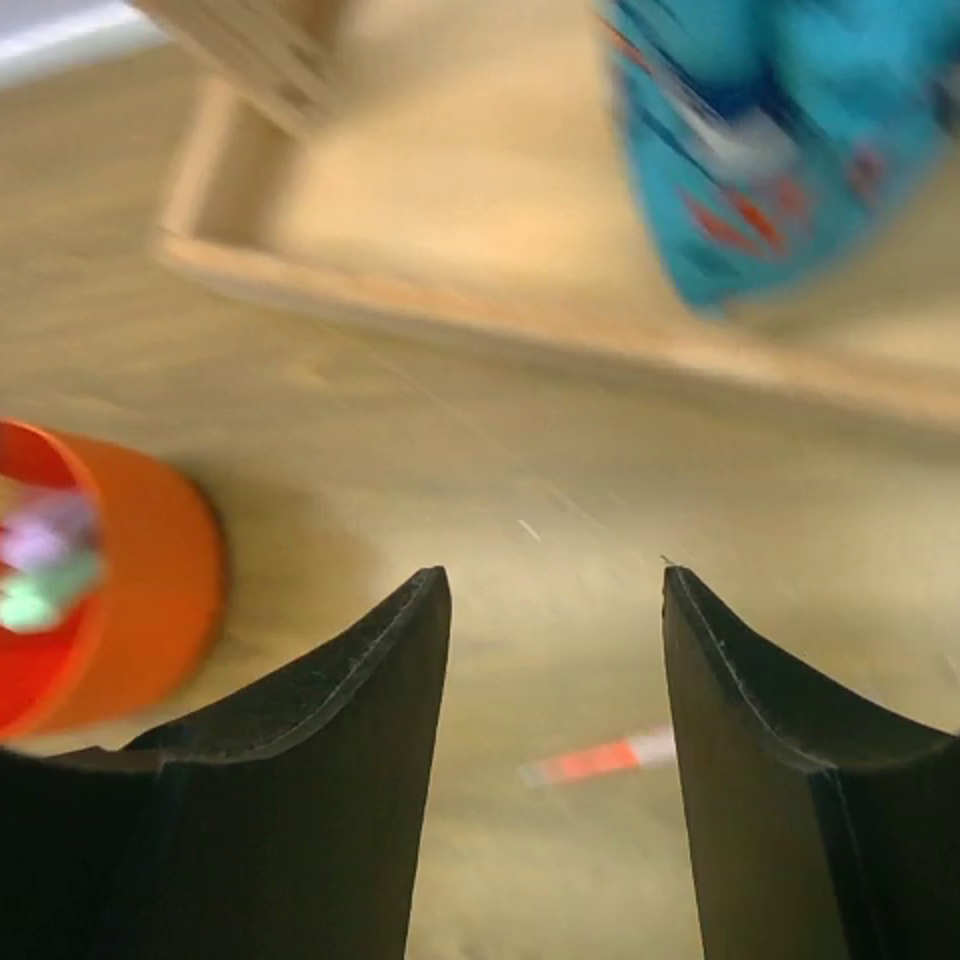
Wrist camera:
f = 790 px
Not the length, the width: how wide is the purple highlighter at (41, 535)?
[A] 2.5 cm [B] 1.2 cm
A
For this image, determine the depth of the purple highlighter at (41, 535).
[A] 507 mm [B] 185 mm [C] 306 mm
C
